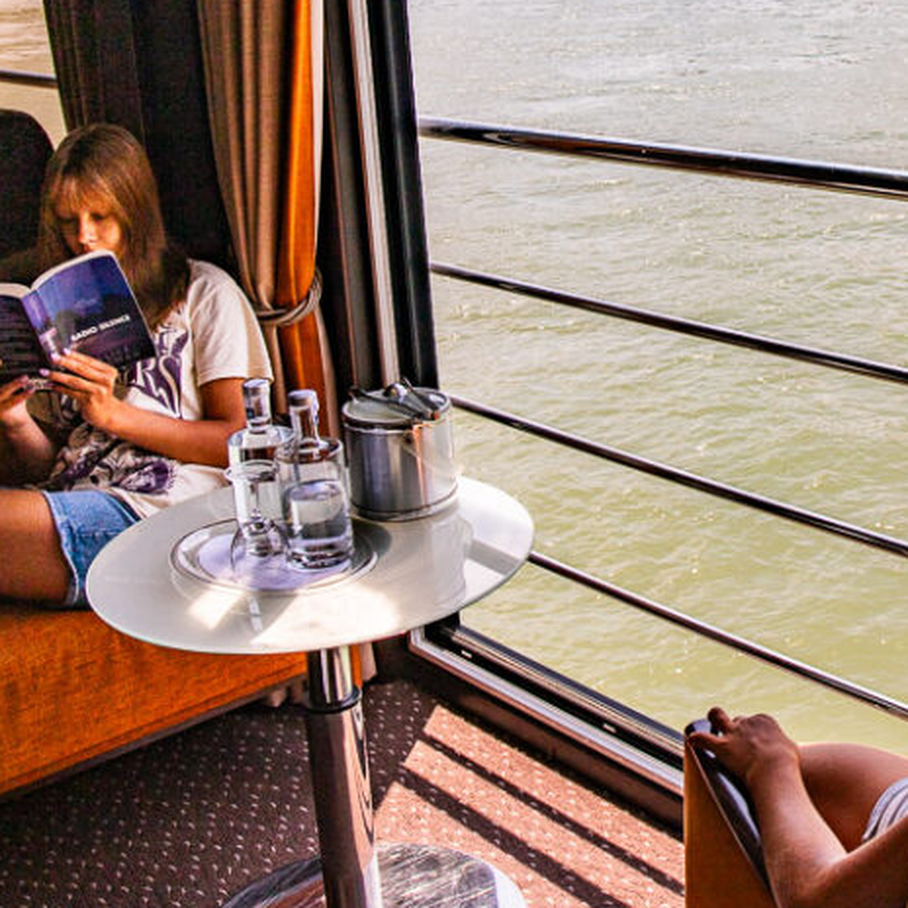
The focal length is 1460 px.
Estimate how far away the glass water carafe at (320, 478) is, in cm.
158.4
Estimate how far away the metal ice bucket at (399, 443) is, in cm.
168.4
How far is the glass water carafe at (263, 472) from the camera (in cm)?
163.3
